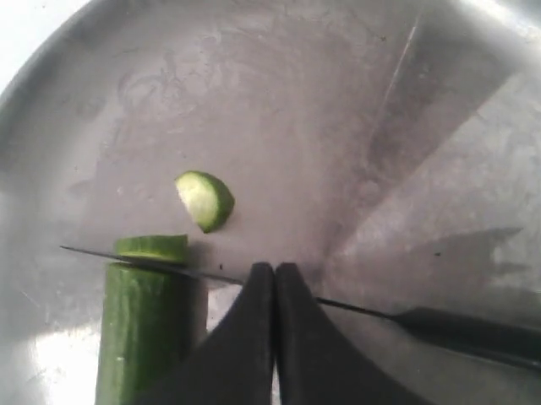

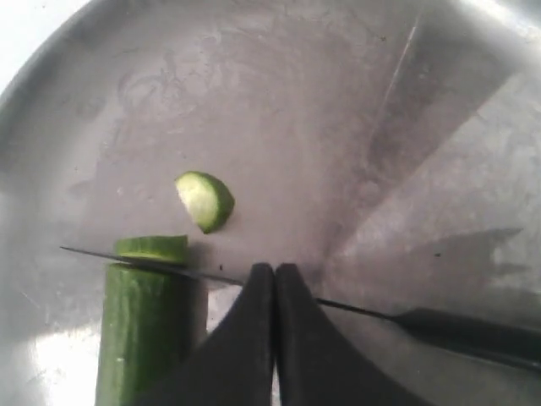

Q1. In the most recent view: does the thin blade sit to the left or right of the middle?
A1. left

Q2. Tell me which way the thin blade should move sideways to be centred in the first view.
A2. right

